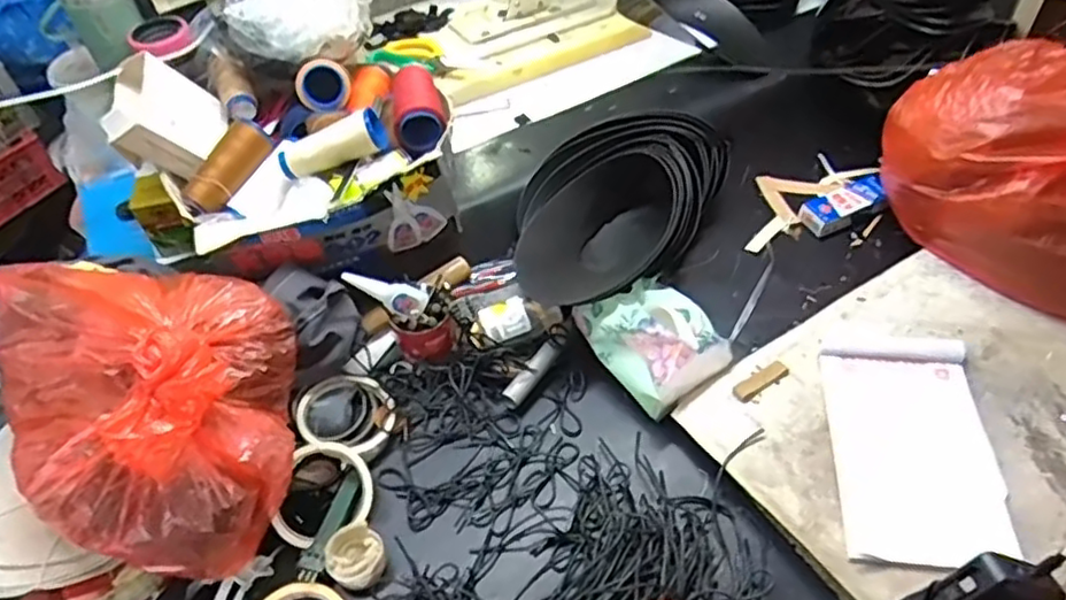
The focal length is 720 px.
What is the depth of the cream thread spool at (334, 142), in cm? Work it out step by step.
Edges: (283, 170), (384, 124)
True size ≈ 10.8 cm
Size in the image = √((384 - 283)² + (170 - 124)²) = 111 px
Distance from the camera = focal length · true size / size in the image = 720 · 10.8 / 111 = 70.1 cm
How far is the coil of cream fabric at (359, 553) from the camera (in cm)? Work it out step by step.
Edges: (355, 523), (355, 591)
True size ≈ 5.9 cm
Size in the image = 591 - 523 = 68 px
Distance from the camera = focal length · true size / size in the image = 720 · 5.9 / 68 = 62.5 cm
